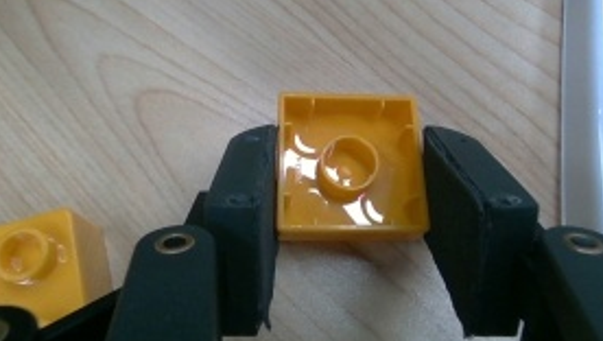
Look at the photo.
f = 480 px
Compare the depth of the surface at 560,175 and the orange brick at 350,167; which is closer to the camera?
the orange brick at 350,167
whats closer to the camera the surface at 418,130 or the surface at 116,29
the surface at 418,130
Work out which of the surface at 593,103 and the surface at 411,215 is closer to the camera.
the surface at 411,215
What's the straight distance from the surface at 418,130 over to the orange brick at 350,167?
around 1.6 cm
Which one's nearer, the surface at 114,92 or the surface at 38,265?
the surface at 38,265
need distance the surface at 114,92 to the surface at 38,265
around 5.0 cm
